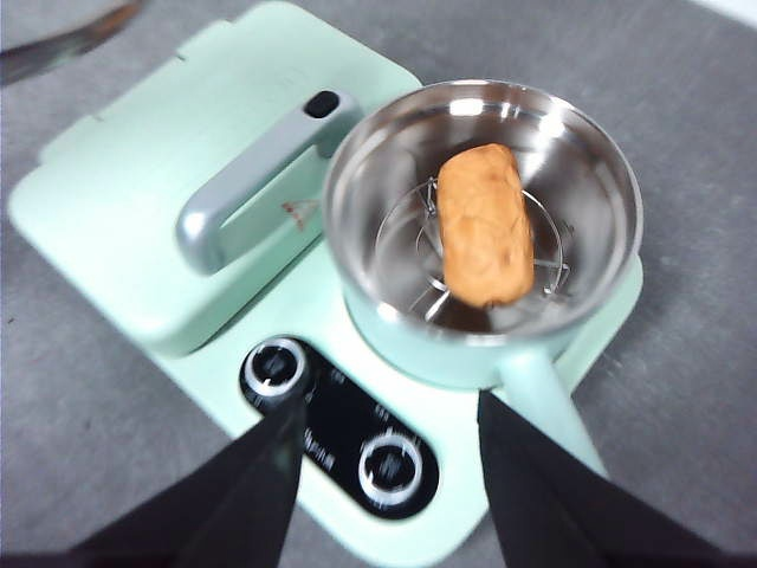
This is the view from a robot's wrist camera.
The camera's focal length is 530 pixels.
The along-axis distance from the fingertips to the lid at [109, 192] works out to 22.8 centimetres.
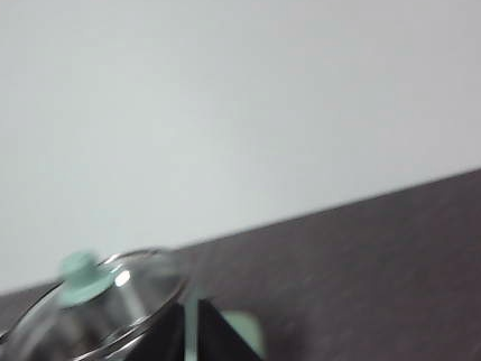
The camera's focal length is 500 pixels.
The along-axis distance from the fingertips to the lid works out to 22.9 centimetres.
